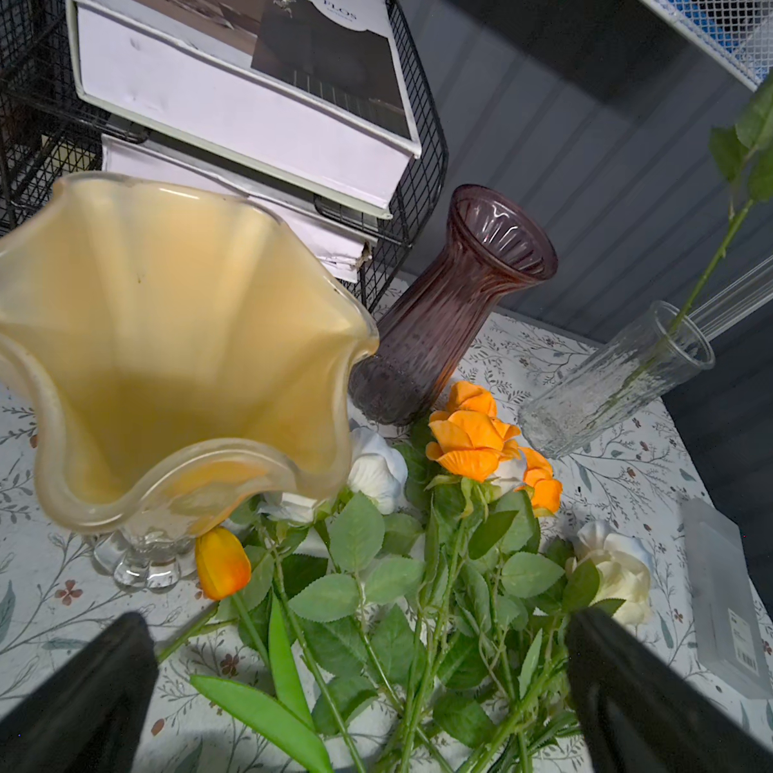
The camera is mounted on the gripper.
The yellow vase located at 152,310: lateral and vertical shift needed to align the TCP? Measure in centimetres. Left by 9.9 cm; up by 2.4 cm
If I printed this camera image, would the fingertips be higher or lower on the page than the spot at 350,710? Higher
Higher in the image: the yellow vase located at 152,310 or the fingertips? The yellow vase located at 152,310
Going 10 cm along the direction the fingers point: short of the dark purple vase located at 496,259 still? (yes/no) Yes
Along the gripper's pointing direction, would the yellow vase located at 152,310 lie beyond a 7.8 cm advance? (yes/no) Yes
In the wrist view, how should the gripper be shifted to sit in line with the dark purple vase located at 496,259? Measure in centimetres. Right by 9.7 cm; up by 2.5 cm
